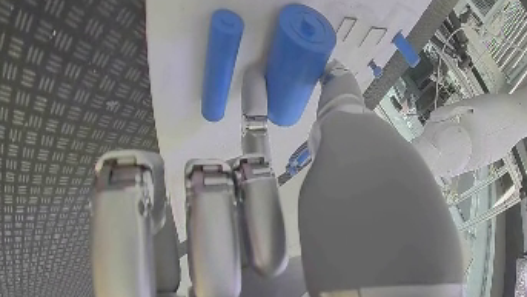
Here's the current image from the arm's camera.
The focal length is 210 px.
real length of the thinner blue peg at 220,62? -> Estimated 4.7 cm.
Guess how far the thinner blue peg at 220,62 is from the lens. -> Roughly 8.3 cm.
